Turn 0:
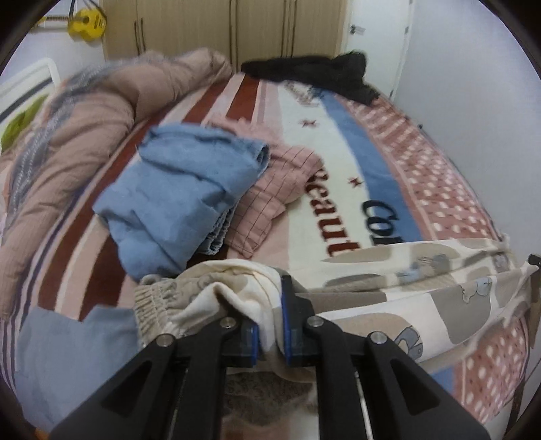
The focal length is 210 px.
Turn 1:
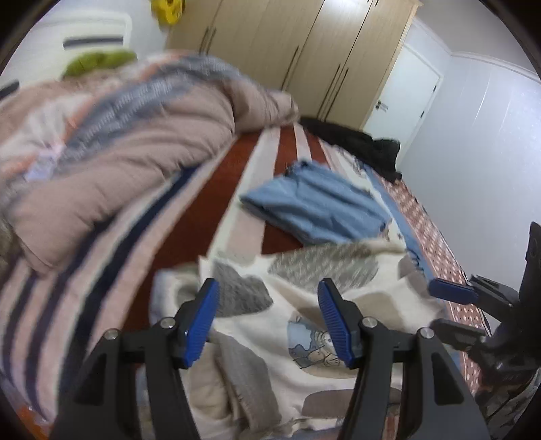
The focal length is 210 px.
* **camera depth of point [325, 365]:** 139 mm.
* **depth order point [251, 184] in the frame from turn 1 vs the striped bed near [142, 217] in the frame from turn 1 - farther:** Point [251, 184] in the frame from turn 1.
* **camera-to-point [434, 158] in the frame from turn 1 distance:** 1919 mm.
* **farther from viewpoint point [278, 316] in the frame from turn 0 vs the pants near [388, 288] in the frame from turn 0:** The pants near [388, 288] in the frame from turn 0.
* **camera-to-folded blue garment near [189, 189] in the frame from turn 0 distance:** 193 mm.
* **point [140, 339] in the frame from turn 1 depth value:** 60 mm.
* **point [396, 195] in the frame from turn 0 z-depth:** 325 mm.
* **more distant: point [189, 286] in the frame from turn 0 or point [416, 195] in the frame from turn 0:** Point [416, 195] in the frame from turn 0.
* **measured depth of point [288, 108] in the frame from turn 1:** 891 mm.
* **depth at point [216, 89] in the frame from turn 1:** 554 mm.
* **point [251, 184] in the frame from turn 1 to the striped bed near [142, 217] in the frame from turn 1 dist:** 264 mm.
